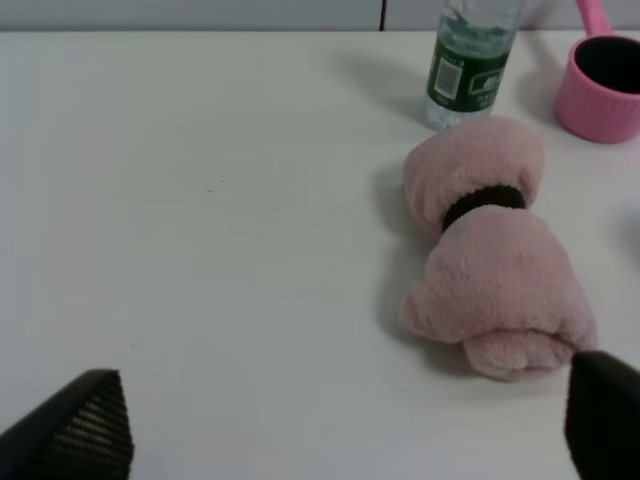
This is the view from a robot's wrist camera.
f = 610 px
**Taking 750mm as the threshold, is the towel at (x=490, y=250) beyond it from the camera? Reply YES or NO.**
NO

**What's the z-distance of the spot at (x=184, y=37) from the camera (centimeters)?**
63.1cm

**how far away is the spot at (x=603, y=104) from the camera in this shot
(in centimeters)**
51.2cm

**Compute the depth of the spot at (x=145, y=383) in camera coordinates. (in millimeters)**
383mm

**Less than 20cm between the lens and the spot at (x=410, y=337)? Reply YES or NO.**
NO

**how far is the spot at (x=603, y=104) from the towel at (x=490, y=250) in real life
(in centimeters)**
24.9cm

